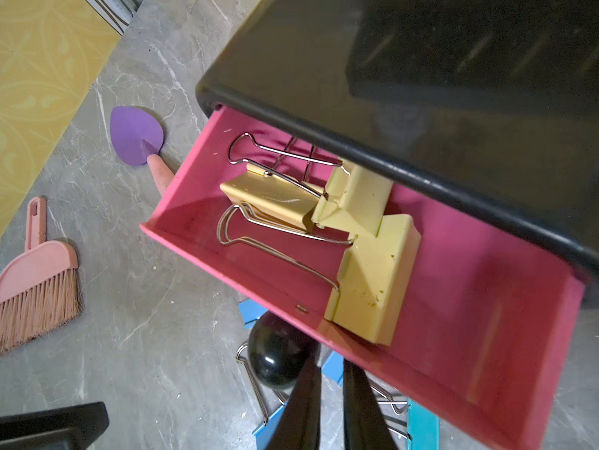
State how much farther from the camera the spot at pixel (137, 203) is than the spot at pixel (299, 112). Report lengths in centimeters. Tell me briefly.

Something like 26.6 cm.

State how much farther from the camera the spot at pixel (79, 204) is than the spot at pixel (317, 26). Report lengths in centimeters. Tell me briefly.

Something like 28.2 cm.

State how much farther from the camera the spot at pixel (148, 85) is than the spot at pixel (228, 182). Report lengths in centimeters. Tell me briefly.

Something like 30.5 cm.

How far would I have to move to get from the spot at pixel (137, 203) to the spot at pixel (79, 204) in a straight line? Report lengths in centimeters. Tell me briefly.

Around 10.0 cm.

